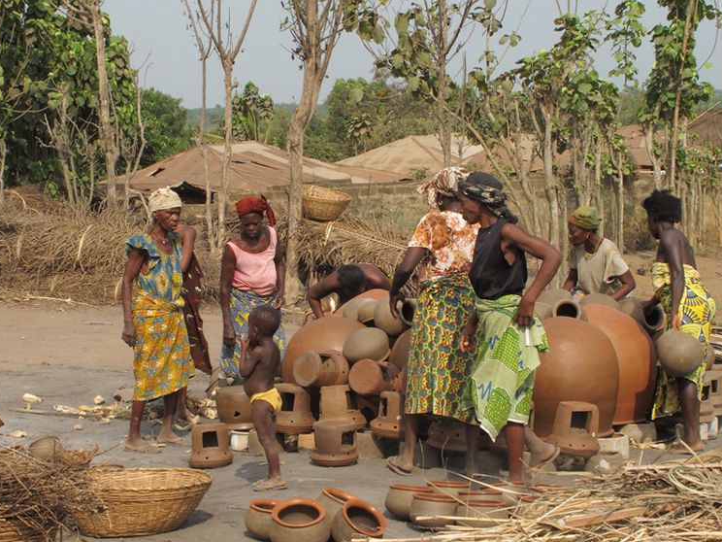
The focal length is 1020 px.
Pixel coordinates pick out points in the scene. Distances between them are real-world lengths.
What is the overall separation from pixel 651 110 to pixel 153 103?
24259 mm

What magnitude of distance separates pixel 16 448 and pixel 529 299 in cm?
268

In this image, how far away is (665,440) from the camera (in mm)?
6971

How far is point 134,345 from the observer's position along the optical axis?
21.7 feet

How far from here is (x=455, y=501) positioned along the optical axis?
15.2ft

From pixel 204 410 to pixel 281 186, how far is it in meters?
9.48

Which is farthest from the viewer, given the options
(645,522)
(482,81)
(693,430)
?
(482,81)

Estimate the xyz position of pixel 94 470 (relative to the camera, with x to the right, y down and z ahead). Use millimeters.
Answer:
(-1261, 944, 4791)

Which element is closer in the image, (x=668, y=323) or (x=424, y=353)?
(x=424, y=353)

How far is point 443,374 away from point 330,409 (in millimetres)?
1010

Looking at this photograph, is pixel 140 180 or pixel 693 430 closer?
pixel 693 430

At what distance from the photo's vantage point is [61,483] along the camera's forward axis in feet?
12.5

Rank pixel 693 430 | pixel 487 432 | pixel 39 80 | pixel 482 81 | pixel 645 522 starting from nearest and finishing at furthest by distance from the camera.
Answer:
pixel 645 522, pixel 487 432, pixel 693 430, pixel 482 81, pixel 39 80

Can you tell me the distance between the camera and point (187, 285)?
7.47 metres

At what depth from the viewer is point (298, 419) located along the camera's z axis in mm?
6565

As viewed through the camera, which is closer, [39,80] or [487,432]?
[487,432]

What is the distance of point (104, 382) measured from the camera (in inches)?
356

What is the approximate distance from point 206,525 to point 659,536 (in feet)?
8.77

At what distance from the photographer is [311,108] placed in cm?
1138

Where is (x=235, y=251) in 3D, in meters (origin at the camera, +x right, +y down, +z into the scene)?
(-0.88, -0.14, 7.12)

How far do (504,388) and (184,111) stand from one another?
141 feet

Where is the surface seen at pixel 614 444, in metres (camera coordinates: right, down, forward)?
(1.56, 1.07, 6.25)

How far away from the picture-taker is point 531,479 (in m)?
5.22
